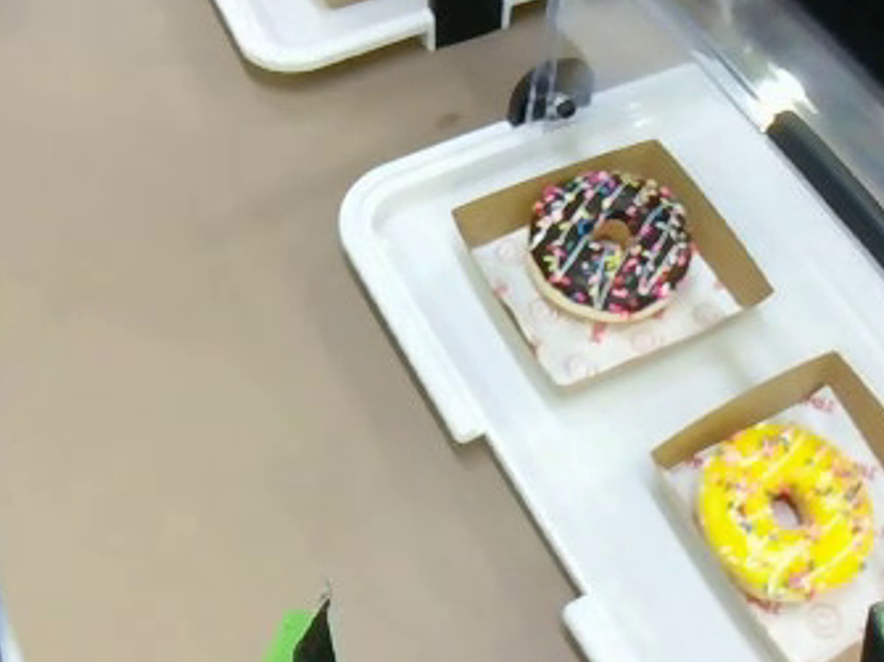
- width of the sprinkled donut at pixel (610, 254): 0.091 m
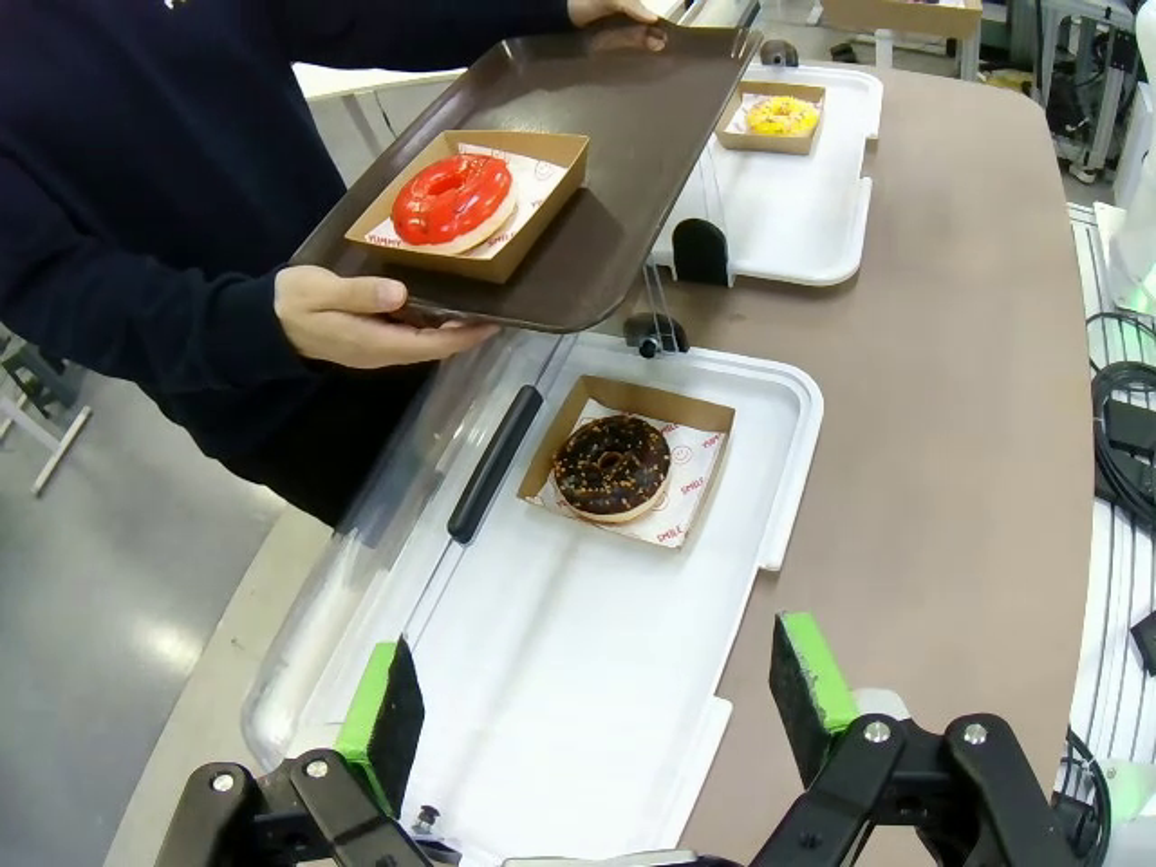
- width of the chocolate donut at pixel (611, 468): 0.093 m
